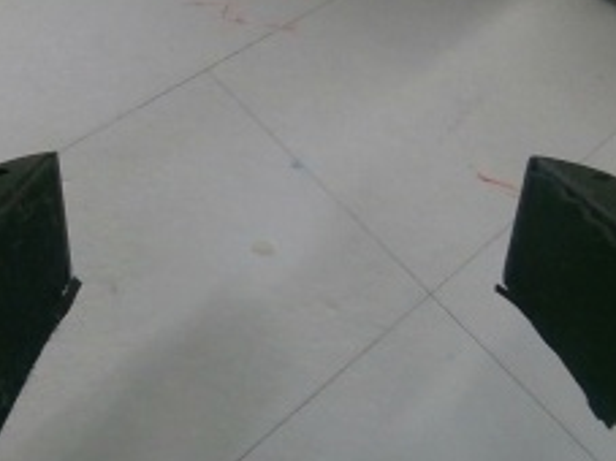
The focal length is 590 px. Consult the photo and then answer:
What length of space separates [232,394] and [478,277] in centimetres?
7.0

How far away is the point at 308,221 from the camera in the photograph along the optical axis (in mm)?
156

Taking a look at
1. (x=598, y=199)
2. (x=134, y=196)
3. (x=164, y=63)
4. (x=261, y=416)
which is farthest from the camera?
(x=164, y=63)

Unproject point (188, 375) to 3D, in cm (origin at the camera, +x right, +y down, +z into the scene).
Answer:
(-2.7, 3.3, 13.1)

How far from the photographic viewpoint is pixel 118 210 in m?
0.149

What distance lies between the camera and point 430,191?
6.56 inches

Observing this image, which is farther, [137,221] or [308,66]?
[308,66]

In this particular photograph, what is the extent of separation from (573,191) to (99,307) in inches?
4.03

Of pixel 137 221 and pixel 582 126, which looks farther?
pixel 582 126

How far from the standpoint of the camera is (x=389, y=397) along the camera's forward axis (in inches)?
5.36

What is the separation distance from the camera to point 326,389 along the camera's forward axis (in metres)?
0.135

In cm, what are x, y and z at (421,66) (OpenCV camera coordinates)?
(3.5, -5.1, 19.0)

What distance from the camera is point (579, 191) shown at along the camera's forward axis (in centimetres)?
9.1

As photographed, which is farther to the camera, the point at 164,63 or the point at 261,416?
the point at 164,63

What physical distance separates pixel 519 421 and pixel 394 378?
30mm

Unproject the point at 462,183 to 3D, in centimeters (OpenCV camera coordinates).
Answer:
(4.2, -1.3, 17.0)

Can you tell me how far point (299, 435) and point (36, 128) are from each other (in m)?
0.108

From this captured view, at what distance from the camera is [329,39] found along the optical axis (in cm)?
19.0

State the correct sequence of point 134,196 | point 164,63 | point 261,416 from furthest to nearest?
point 164,63 → point 134,196 → point 261,416

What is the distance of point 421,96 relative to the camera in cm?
18.4

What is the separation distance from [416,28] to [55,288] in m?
0.150

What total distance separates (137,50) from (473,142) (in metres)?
0.104

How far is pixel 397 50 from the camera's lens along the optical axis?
19.2 cm
